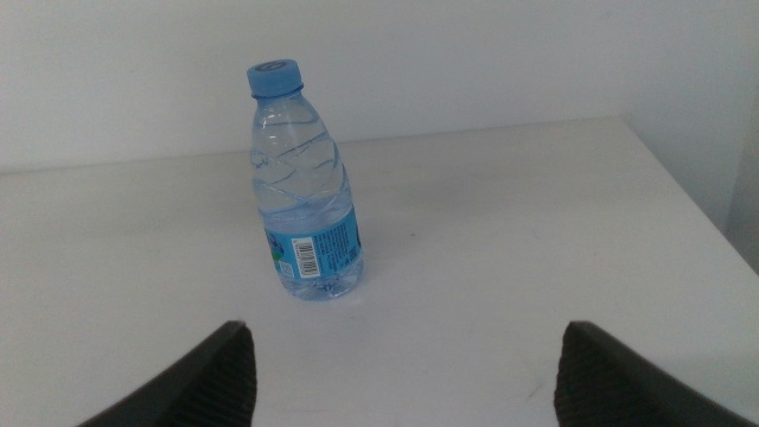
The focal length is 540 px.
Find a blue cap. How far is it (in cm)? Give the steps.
Location: (273, 76)
Edges: (251, 84), (299, 72)
Span in pixels = sqrt((299 - 251)^2 + (84 - 72)^2) = 49 px
Real span ≈ 3.0 cm
Depth = focal length * real span / span in pixels = 540 * 3.0 / 49 = 33.1 cm
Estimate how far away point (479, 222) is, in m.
0.461
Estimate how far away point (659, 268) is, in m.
0.379
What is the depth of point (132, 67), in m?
0.616
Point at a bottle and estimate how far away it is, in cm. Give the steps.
Location: (301, 187)
Edges: (270, 61), (329, 297)
Span in pixels = sqrt((329 - 270)^2 + (297 - 61)^2) = 243 px
Real span ≈ 16.6 cm
Depth = focal length * real span / span in pixels = 540 * 16.6 / 243 = 36.9 cm
